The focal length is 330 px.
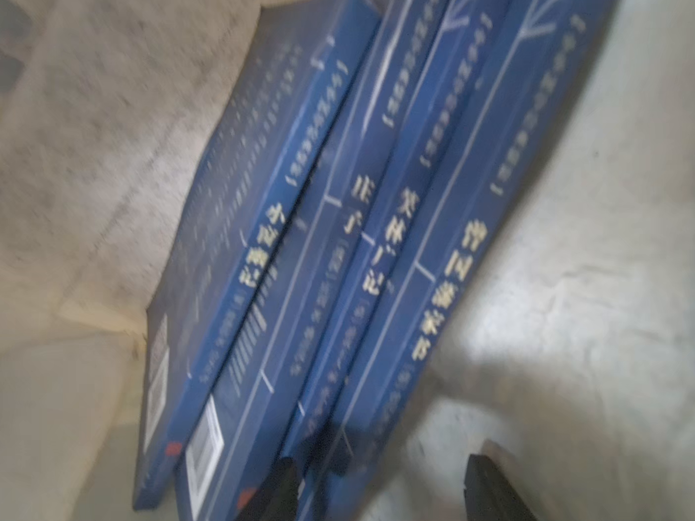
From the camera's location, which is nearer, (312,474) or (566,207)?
(566,207)

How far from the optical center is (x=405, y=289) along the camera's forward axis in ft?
0.297

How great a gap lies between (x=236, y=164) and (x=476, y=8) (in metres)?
0.097

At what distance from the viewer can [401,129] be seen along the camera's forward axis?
0.296ft

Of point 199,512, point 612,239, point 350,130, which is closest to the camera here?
point 612,239

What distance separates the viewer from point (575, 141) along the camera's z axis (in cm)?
8.0

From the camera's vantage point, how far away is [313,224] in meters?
0.100

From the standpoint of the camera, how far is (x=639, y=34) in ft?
0.232

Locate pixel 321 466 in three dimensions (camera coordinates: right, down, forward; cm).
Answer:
(-0.8, 6.1, 10.5)

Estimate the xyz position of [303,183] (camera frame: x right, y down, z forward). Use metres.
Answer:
(-0.013, -0.022, 0.105)

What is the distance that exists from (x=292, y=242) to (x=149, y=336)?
0.148 metres

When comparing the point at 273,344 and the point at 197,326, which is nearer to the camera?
the point at 273,344

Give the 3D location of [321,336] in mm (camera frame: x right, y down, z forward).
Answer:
(-8, 22, 102)

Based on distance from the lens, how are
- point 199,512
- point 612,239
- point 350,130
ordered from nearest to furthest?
1. point 612,239
2. point 350,130
3. point 199,512

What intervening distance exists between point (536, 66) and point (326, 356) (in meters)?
0.088

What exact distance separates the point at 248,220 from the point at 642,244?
10.6 centimetres

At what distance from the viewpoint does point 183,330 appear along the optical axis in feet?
0.465

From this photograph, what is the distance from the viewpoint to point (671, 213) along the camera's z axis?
61 mm

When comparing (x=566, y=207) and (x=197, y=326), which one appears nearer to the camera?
(x=566, y=207)

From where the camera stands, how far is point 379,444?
96 mm

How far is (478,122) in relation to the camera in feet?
0.261

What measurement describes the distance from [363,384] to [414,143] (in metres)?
0.065
